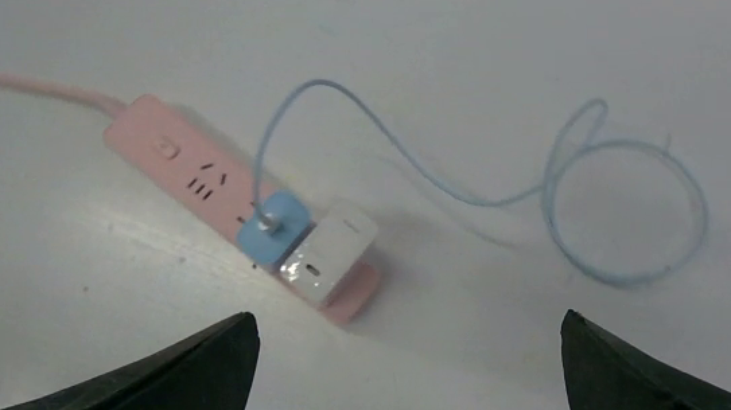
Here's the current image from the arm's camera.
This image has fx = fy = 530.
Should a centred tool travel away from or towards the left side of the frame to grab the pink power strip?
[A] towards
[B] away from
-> A
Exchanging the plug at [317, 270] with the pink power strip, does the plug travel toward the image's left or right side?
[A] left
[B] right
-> A
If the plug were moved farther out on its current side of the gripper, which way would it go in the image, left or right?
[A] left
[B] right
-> A
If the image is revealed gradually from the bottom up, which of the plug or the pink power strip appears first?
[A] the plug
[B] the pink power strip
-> A
